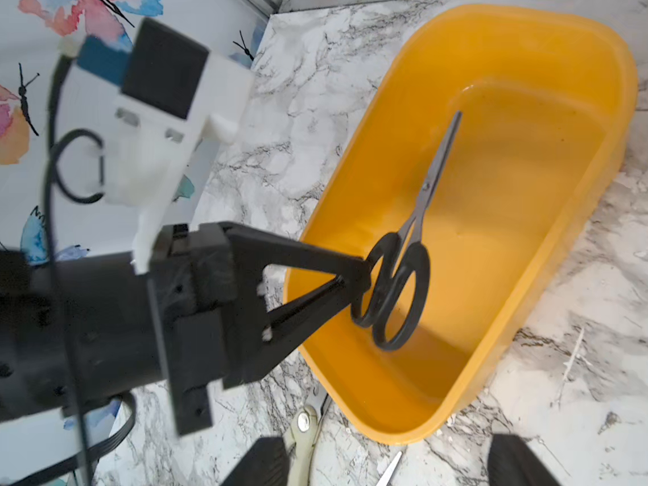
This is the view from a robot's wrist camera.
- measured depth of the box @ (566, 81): 23 cm
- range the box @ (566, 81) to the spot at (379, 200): 15 cm
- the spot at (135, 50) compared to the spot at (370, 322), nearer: the spot at (135, 50)
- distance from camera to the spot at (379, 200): 30 cm
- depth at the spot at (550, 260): 18 cm
